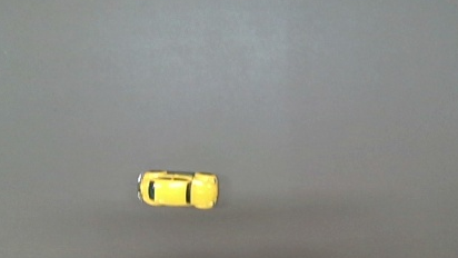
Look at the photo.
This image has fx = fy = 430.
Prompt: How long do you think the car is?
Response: 4.3 in

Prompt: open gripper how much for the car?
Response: 1.8 in

